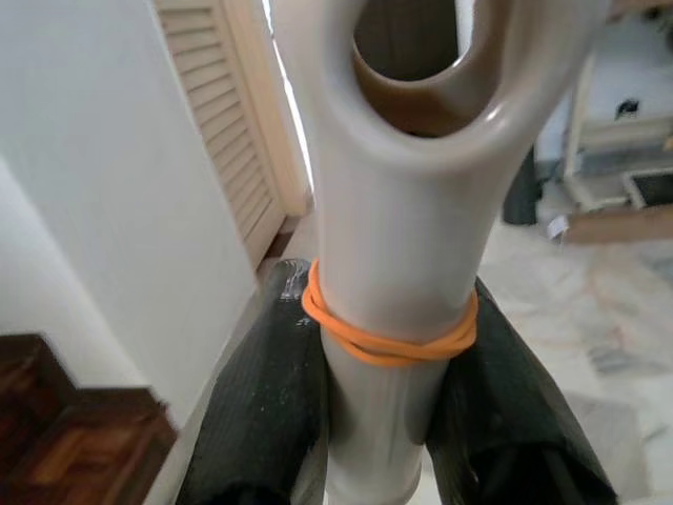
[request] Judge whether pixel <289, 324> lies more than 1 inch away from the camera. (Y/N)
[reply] Y
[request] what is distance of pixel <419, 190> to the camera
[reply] 2.5 inches
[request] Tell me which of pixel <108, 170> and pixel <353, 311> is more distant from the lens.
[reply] pixel <108, 170>
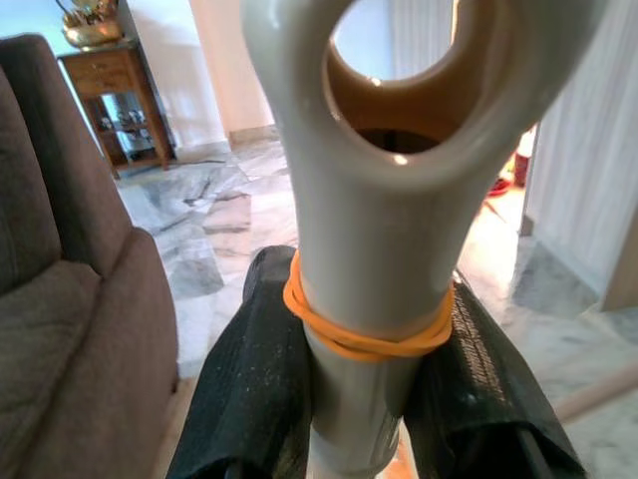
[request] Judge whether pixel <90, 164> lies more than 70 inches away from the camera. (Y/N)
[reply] N
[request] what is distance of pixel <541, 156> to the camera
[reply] 47.7 inches
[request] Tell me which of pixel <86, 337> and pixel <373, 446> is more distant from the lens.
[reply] pixel <86, 337>
